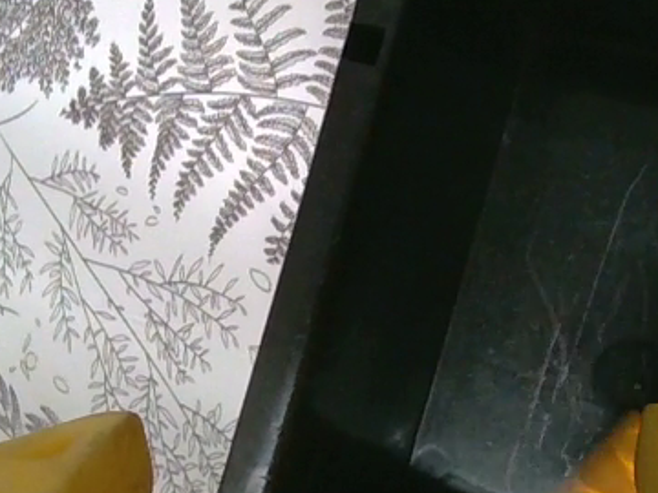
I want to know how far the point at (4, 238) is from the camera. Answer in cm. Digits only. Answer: 27.5
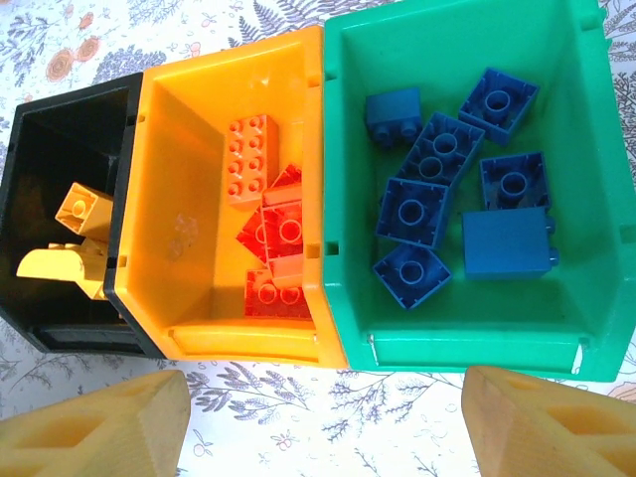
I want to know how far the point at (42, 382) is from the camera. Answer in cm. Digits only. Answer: 32.4
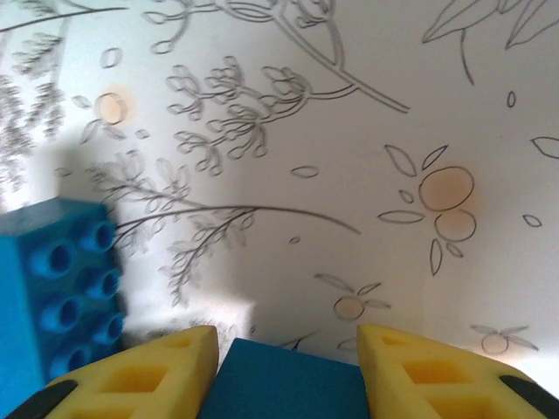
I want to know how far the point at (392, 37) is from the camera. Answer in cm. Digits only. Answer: 7.8
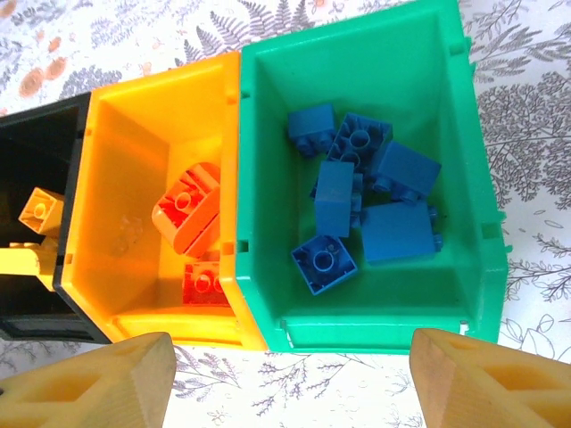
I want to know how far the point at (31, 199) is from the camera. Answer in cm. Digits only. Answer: 29.6
